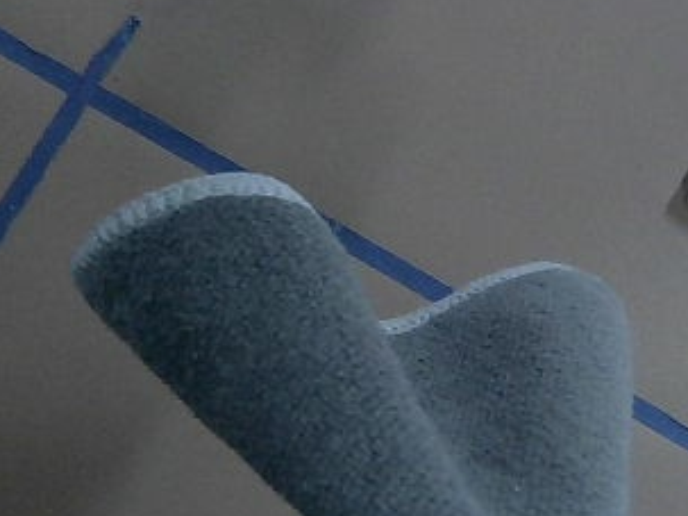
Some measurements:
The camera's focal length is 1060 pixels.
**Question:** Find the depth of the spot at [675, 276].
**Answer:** 47.1 cm.

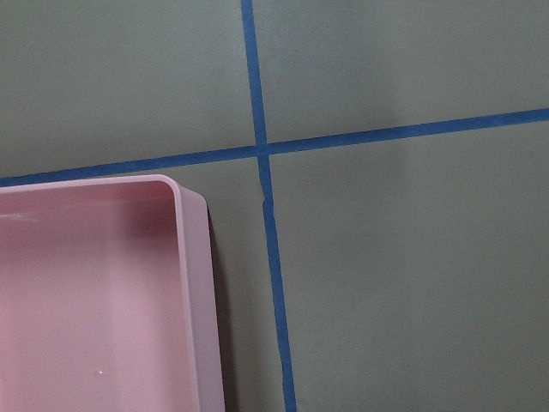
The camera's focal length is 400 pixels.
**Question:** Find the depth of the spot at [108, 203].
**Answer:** 35.8 cm.

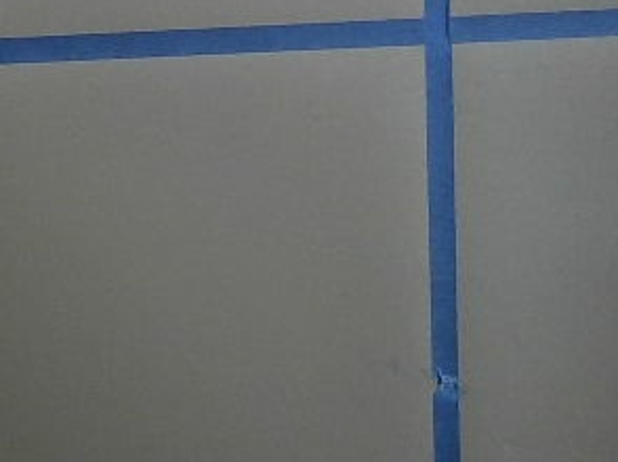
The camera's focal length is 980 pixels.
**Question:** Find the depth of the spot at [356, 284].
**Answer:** 38.0 cm.

